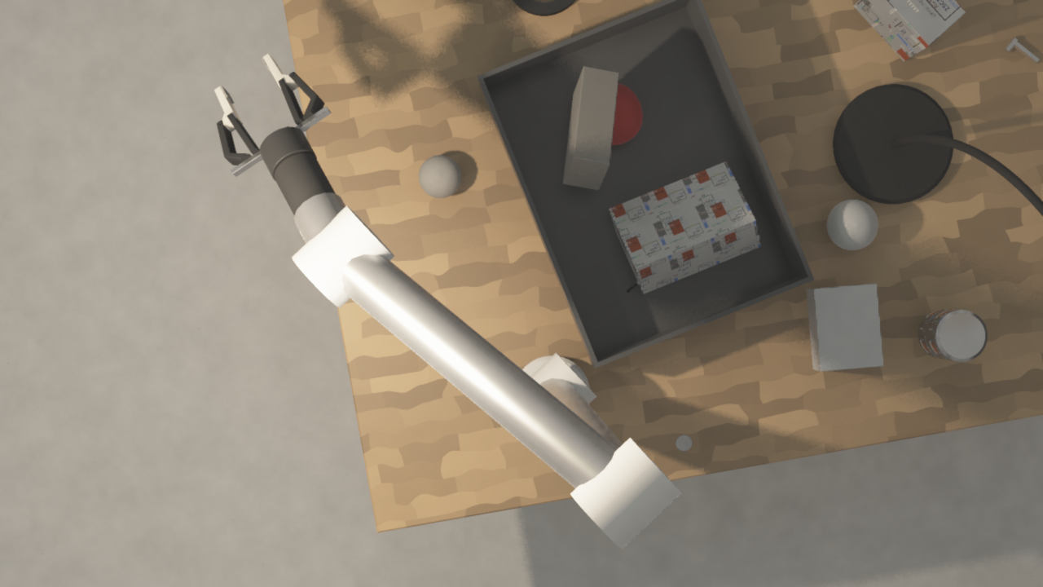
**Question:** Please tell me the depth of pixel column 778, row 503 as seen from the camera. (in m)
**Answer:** 3.22 metres

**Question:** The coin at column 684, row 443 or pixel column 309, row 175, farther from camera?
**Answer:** the coin at column 684, row 443

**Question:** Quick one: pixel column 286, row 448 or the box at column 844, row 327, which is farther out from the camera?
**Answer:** pixel column 286, row 448

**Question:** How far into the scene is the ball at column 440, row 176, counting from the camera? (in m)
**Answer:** 2.56 metres

